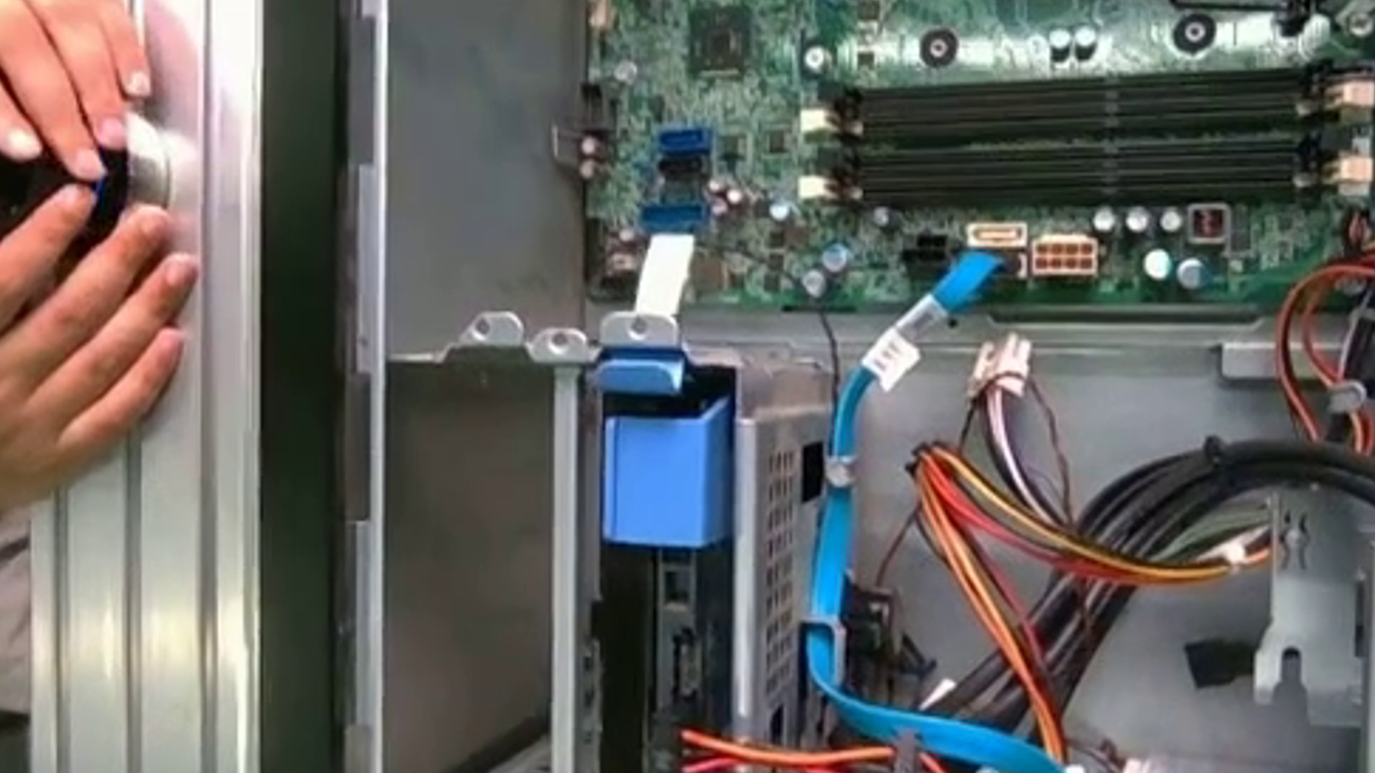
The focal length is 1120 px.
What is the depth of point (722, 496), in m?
0.238
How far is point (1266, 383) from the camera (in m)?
0.334
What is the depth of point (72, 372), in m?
0.441
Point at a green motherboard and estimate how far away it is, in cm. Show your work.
Position in the image: (886, 38)
Endpoints: (589, 9), (1331, 9)
Span in the image = 1331 - 589 = 742 px
Actual span ≈ 22.8 cm
Depth = focal length × actual span / span in the image = 1120 × 22.8 / 742 = 34.4 cm
